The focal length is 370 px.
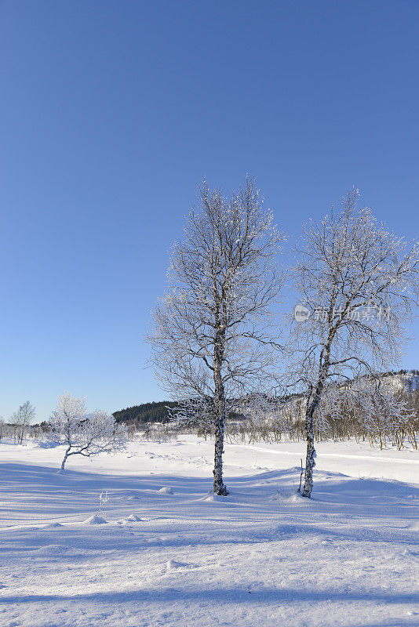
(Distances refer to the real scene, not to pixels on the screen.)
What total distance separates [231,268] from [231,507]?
7.18 m

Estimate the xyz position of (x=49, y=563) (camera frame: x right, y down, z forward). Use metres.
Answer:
(-1.63, 2.55, 3.76)

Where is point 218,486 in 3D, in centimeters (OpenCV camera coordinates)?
(29, 559, 1189)

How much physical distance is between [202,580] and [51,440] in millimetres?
28027

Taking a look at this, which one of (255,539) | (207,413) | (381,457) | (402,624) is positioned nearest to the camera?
(402,624)

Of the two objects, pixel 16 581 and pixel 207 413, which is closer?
pixel 16 581

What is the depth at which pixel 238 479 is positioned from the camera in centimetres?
2091

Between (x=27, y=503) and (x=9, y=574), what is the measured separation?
913 cm

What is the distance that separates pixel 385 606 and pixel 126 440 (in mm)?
28900

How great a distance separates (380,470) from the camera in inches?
1085

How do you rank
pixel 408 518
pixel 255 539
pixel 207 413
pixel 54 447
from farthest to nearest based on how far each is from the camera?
1. pixel 54 447
2. pixel 207 413
3. pixel 408 518
4. pixel 255 539

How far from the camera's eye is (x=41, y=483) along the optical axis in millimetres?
17547

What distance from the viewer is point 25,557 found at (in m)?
3.96

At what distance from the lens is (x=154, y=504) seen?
10328mm

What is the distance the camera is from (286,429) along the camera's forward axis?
13.0 metres

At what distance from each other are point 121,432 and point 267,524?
26.8 meters

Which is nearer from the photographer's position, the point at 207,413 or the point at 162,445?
the point at 207,413

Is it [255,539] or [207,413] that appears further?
[207,413]

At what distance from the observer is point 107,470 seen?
28844 millimetres

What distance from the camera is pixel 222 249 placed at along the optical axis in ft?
42.2

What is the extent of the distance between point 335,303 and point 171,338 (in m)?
5.47

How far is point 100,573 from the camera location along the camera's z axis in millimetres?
3340

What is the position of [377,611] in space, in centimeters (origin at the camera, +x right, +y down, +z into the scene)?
(108, 192, 237)
